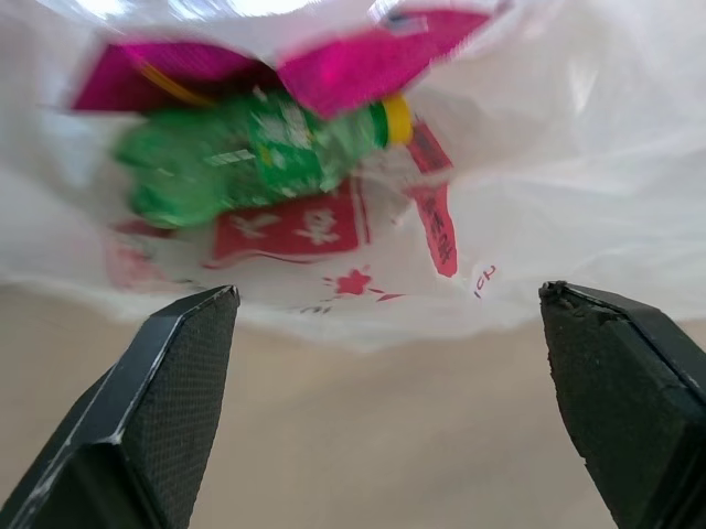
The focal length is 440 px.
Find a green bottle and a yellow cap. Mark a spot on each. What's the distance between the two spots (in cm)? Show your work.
Green bottle: pixel (250, 151), depth: about 17.7 cm
Yellow cap: pixel (398, 115), depth: about 18.6 cm
Difference across the image: about 6.4 cm
Depth difference = 18.6 - 17.7 = 0.9 cm
Distance = sqrt(difference across the image^2 + depth difference^2) = sqrt(6.4^2 + 0.9^2) = 6.5 cm
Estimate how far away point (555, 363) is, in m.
0.095
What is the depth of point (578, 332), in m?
0.085
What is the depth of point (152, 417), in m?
0.061
